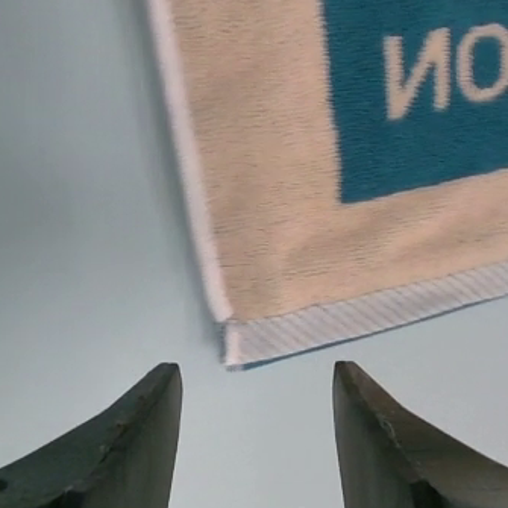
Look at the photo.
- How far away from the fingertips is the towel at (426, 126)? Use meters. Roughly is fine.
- 0.11 m
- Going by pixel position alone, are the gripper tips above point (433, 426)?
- yes
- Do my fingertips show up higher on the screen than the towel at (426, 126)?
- no
